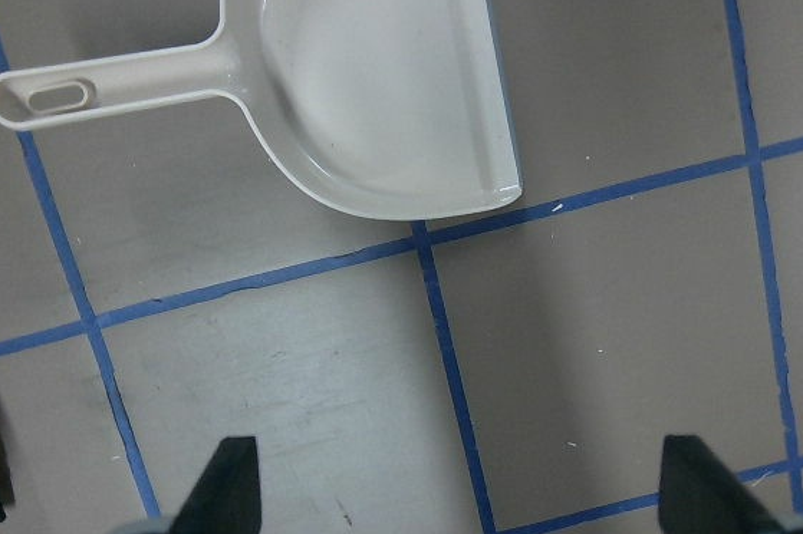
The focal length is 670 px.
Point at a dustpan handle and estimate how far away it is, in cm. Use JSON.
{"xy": [66, 94], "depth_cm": 35.8}
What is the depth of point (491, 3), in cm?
44.1
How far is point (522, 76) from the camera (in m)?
0.450
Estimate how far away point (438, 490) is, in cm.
50.0
